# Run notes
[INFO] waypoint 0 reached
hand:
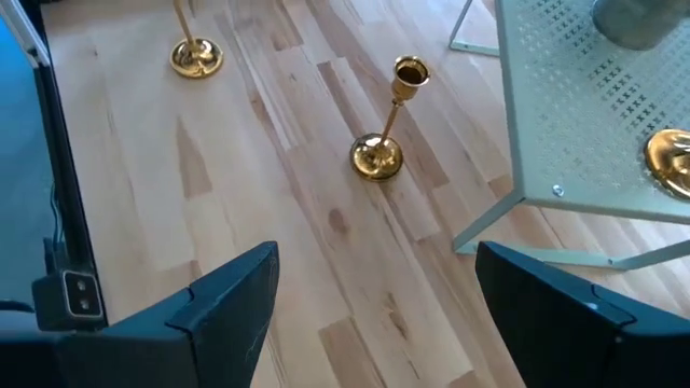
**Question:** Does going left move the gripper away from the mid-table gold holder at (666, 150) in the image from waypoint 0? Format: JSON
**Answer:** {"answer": true}

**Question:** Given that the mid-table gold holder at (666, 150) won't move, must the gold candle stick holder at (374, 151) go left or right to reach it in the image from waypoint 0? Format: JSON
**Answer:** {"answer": "right"}

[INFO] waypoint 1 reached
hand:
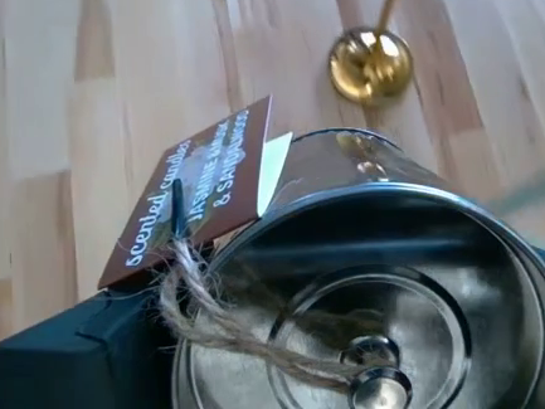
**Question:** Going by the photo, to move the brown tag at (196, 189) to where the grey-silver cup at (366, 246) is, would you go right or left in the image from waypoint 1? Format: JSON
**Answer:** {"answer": "right"}

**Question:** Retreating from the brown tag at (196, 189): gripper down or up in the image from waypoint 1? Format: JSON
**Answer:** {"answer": "down"}

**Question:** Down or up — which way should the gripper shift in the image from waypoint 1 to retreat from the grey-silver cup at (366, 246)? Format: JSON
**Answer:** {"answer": "down"}

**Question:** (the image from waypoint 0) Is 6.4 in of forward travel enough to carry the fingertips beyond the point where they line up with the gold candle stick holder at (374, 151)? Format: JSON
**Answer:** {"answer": false}

